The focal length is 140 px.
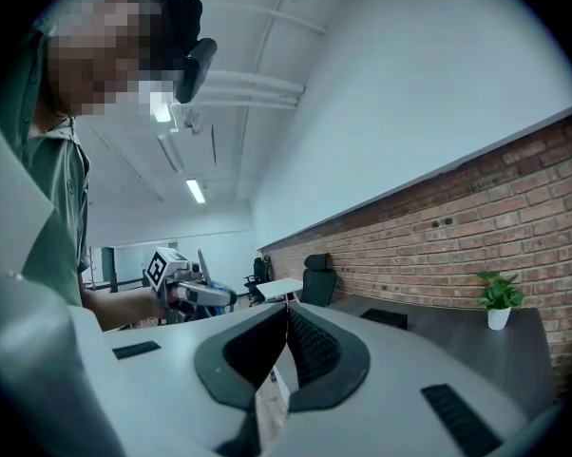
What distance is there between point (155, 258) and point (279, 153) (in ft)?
6.55

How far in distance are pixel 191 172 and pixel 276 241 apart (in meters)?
1.91

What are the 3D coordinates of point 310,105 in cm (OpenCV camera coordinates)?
(22.4, -115.0, 109.7)

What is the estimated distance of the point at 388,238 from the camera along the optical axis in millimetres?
771

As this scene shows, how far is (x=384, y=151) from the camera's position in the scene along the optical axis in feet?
1.96

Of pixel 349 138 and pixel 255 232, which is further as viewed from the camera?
pixel 255 232

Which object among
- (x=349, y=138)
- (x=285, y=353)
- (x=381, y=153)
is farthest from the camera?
(x=349, y=138)

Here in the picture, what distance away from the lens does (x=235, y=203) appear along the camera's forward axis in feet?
14.02

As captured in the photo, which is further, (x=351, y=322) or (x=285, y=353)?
(x=285, y=353)

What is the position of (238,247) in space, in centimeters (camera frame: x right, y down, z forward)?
(-138.7, 55.8, 408.0)

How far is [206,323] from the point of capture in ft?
0.20

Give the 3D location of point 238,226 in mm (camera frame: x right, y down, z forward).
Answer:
(-1442, -60, 4179)

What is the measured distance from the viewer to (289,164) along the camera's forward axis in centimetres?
164.3

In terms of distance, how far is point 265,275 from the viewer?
3.27 metres

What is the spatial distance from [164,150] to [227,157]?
4.022ft

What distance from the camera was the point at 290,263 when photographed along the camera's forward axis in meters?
2.27

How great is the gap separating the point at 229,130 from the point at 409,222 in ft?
8.39

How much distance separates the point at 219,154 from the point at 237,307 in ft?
10.93

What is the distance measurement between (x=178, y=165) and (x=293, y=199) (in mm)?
1874

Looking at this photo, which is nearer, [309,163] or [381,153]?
[381,153]

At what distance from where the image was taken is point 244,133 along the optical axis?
6.345ft

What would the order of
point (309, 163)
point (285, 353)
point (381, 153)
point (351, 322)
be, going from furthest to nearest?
point (309, 163) > point (381, 153) > point (285, 353) > point (351, 322)

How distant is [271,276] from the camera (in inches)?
134.94
